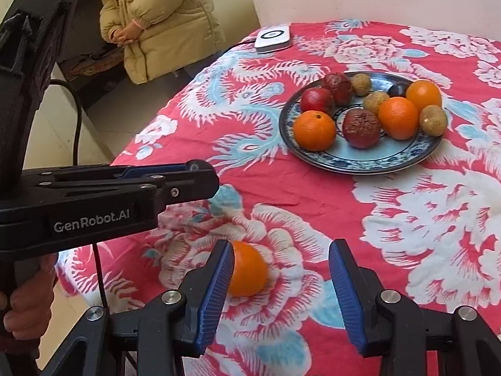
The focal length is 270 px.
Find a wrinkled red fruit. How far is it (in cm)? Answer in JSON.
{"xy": [360, 125], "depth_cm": 18.9}
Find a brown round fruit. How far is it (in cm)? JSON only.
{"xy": [433, 117], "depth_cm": 17.1}
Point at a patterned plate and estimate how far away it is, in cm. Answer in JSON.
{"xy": [387, 156], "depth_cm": 19.6}
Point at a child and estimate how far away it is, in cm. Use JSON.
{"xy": [157, 9], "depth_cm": 60.9}
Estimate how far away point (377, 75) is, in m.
0.260
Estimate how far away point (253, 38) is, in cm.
48.2
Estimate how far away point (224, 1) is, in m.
1.476
